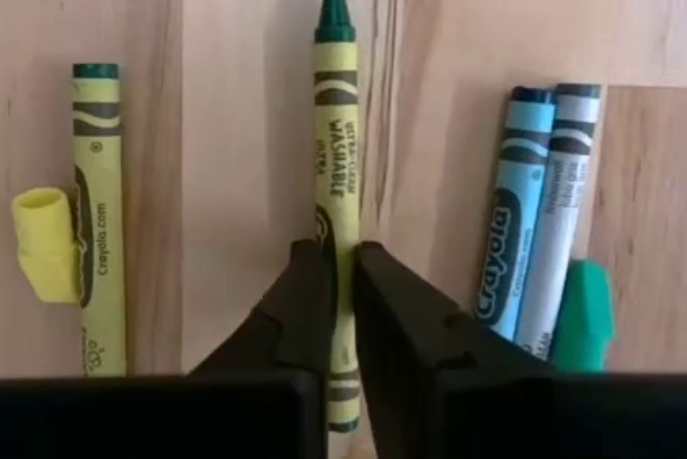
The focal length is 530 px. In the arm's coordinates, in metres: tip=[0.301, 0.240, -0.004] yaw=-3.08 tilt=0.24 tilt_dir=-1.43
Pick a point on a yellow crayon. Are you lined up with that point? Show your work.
Yellow crayon: at (98, 208)
Going straight down, the gripper lands at: (349, 262)
Offset right in the image ≈ -0.048 m
Offset up in the image ≈ 0.013 m
Image right, in the arm's axes = (cos(yaw), sin(yaw)) = (cos(-3.08), sin(-3.08)) = (-0.998, -0.062)
Image up, in the arm's axes = (-sin(yaw), cos(yaw)) = (0.062, -0.998)
Move = offset right × image right + offset up × image up = -0.048 × (-0.998, -0.062) + 0.013 × (0.062, -0.998) = (0.049, -0.010) m
New position = tip + move = (0.301, 0.240) + (0.049, -0.010) = (0.350, 0.230) m
Length of the move = √(0.049² + (-0.010)²) = 0.050 m
Lined up (within 0.02 m)? 0.050 ≥ 0.02, so no
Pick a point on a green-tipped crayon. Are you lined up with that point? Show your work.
Green-tipped crayon: at (335, 110)
Going straight down, the gripper lands at: (349, 262)
Offset right in the image ≈ -0.004 m
Offset up in the image ≈ 0.032 m
Image right, in the arm's axes = (cos(yaw), sin(yaw)) = (cos(-3.08), sin(-3.08)) = (-0.998, -0.062)
Image up, in the arm's axes = (-sin(yaw), cos(yaw)) = (0.062, -0.998)
Move = offset right × image right + offset up × image up = -0.004 × (-0.998, -0.062) + 0.032 × (0.062, -0.998) = (0.006, -0.032) m
New position = tip + move = (0.301, 0.240) + (0.006, -0.032) = (0.307, 0.208) m
Length of the move = √(0.006² + (-0.032)²) = 0.033 m
Lined up (within 0.02 m)? 0.033 ≥ 0.02, so no
